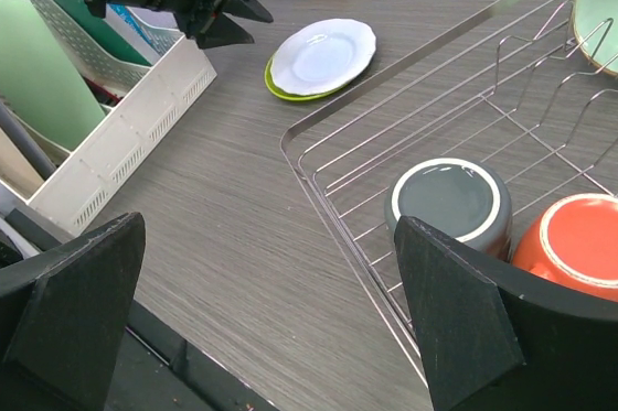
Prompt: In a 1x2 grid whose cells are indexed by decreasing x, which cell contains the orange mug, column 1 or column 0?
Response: column 0

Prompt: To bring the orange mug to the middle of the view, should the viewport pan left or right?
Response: right

